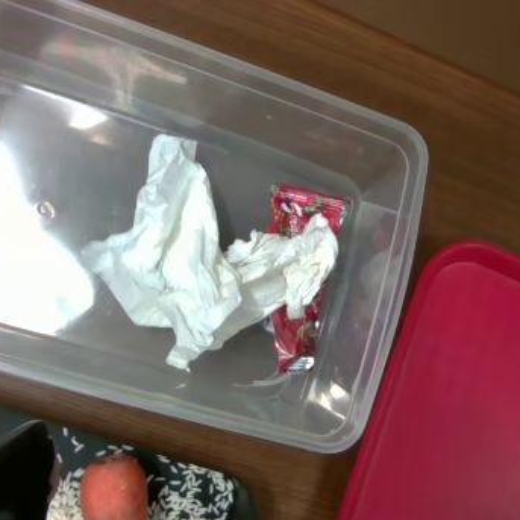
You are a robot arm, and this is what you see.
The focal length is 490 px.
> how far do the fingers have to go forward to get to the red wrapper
around 0.262 m
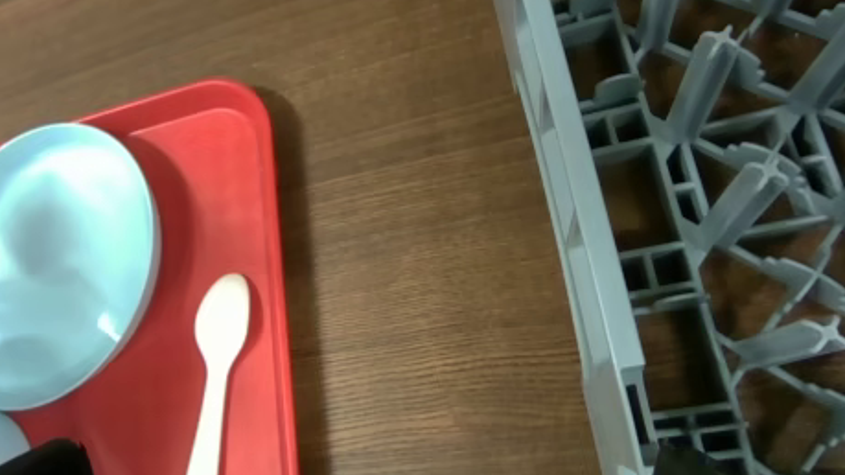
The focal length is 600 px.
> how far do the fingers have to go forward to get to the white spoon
around 0.219 m
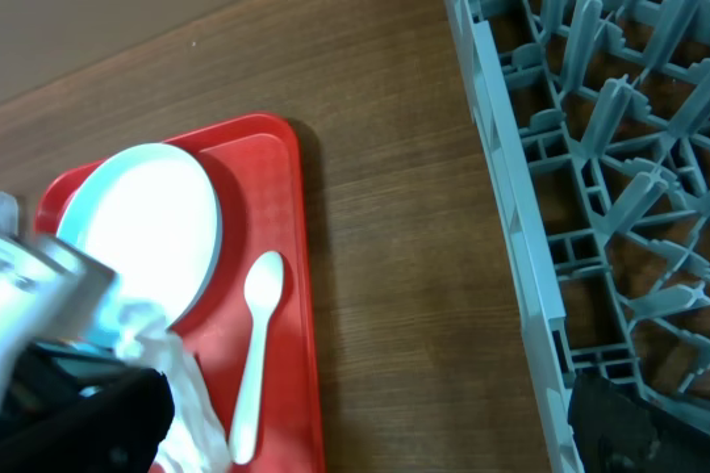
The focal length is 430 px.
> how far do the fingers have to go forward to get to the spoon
around 0.218 m
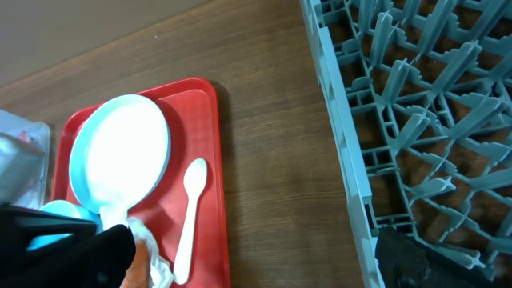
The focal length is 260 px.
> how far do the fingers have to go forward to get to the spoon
around 0.221 m
